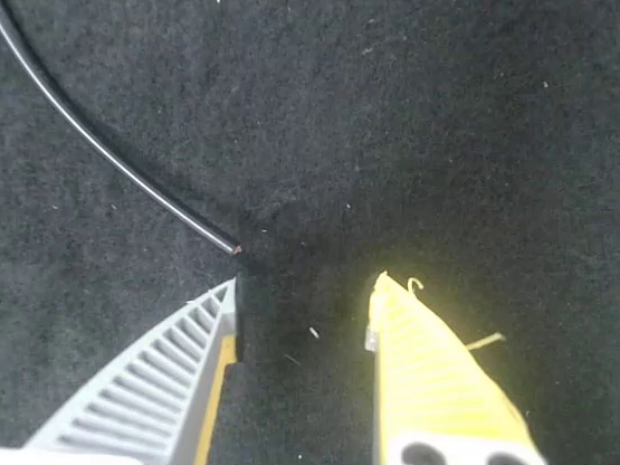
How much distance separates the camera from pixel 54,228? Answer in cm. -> 13.4
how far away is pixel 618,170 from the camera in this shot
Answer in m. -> 0.157
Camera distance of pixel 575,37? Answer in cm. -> 15.4
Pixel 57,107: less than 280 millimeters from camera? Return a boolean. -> True
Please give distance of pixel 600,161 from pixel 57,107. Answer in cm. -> 15.6
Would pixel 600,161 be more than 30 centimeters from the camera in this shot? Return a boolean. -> False
